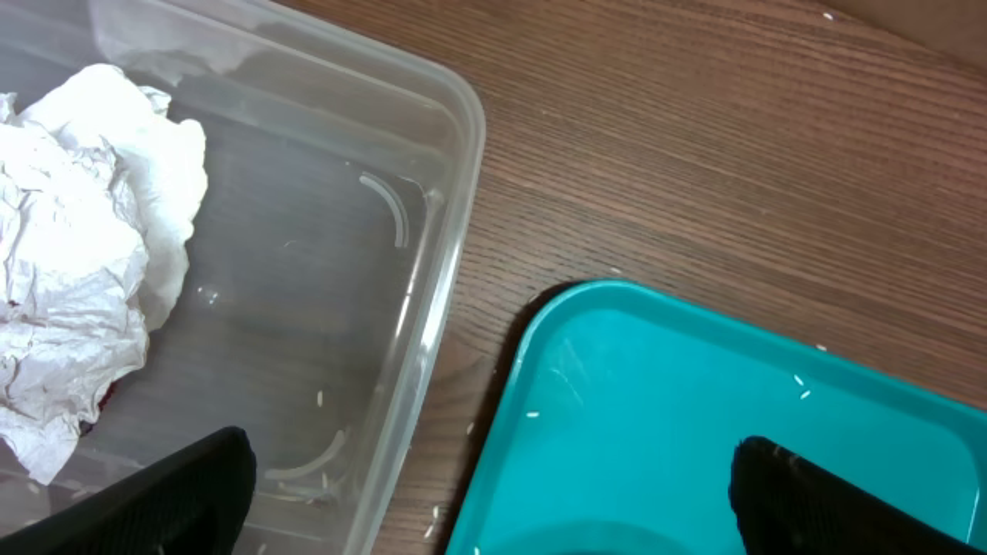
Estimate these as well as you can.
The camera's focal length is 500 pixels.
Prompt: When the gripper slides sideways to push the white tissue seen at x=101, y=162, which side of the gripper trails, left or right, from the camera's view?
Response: right

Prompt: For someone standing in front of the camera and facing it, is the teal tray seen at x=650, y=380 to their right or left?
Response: left

